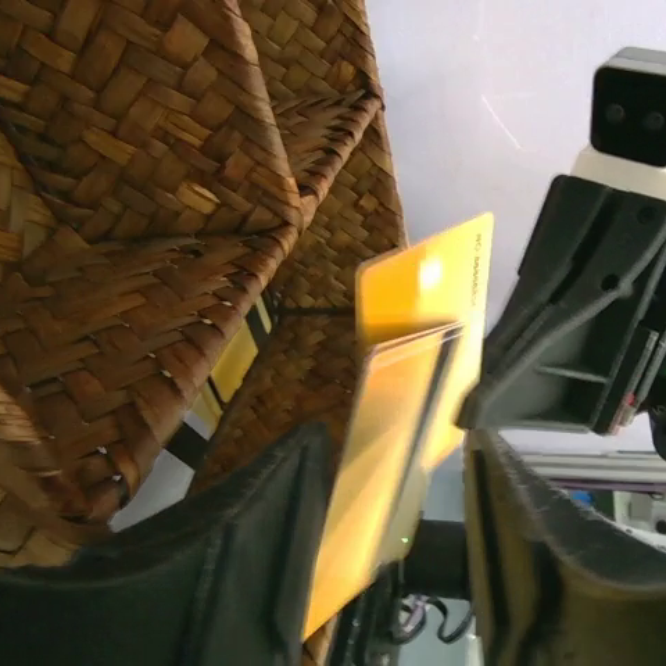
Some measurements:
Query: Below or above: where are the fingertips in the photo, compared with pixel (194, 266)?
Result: In the photo, the fingertips are below pixel (194, 266).
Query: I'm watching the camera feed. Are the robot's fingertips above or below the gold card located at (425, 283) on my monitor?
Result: The robot's fingertips appear below the gold card located at (425, 283) in the frame.
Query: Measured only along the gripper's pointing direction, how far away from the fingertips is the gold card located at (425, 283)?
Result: 35 mm in the pointing direction.
